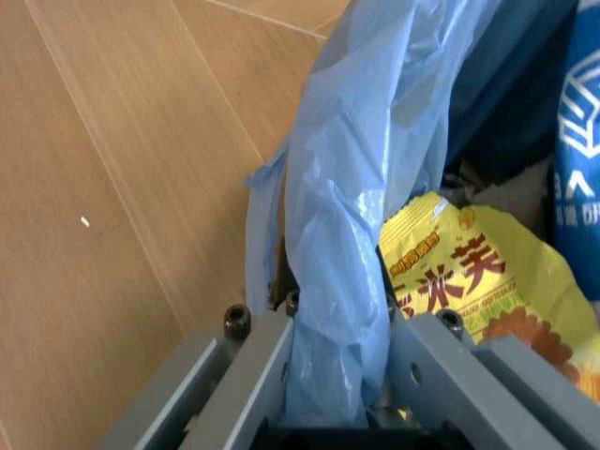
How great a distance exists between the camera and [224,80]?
37.3 centimetres

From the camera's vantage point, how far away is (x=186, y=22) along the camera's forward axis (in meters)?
0.376

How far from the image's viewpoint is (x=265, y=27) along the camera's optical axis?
0.397m

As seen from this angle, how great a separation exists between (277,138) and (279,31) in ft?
0.386

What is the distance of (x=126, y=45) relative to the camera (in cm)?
35.5

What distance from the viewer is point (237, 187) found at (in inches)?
13.74

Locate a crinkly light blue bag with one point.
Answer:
(355,169)

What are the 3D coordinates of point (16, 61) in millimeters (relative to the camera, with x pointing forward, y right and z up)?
(329, -304, 136)

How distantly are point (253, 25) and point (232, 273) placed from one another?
0.244 m

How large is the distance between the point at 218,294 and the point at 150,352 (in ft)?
0.242

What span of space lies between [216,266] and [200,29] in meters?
0.226

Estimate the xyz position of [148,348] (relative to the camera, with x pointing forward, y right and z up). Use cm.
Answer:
(28.8, -14.1, -8.5)

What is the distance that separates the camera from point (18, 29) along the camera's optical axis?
0.341m

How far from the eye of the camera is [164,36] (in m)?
0.367

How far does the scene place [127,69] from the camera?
0.349m

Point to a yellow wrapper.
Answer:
[468, 272]
